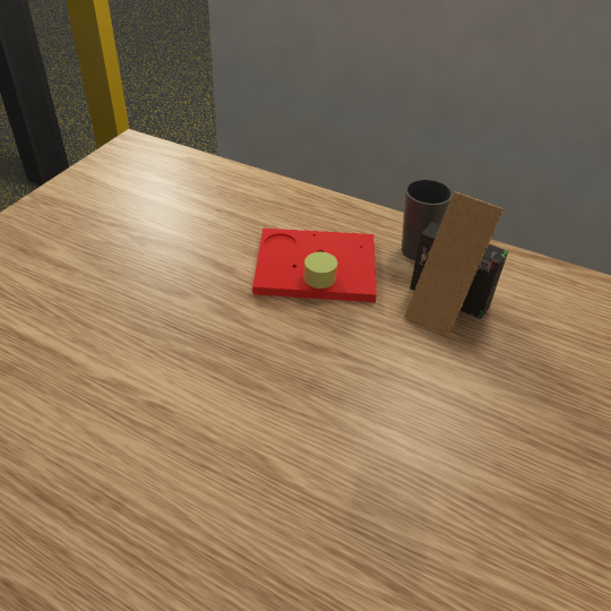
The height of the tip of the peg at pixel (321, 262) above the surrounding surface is 2.8 centimeters.
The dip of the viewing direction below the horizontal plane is 43 deg.
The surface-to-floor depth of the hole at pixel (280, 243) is 0.4 centimeters.
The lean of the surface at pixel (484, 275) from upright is 0 deg.
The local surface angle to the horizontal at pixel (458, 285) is 61 deg.
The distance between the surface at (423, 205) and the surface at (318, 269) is 16.8 centimeters.
